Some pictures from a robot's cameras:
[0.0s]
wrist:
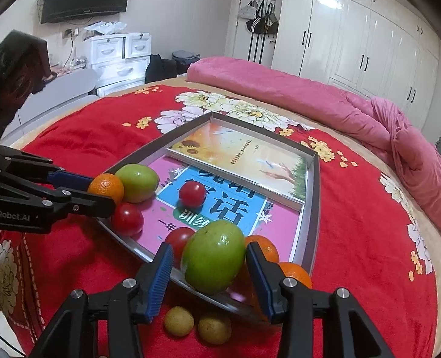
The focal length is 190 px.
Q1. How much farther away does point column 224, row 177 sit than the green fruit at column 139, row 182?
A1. approximately 72 mm

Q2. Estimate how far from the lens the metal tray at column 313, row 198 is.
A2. approximately 220 mm

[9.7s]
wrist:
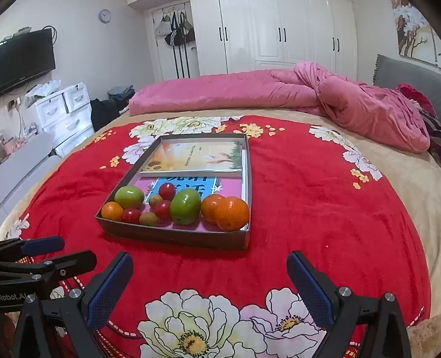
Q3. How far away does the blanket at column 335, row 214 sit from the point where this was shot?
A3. approximately 246 mm

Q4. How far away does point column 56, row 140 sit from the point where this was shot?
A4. approximately 977 mm

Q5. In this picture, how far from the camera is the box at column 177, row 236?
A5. approximately 216 mm

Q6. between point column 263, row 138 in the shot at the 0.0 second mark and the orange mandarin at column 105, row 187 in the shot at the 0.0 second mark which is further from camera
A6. point column 263, row 138 in the shot at the 0.0 second mark

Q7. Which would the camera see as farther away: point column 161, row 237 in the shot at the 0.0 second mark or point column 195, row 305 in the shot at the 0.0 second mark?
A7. point column 161, row 237 in the shot at the 0.0 second mark

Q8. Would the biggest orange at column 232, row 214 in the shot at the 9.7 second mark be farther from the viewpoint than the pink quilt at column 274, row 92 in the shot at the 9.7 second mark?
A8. nope

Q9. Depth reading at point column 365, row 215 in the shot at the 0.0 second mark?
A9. approximately 222 mm

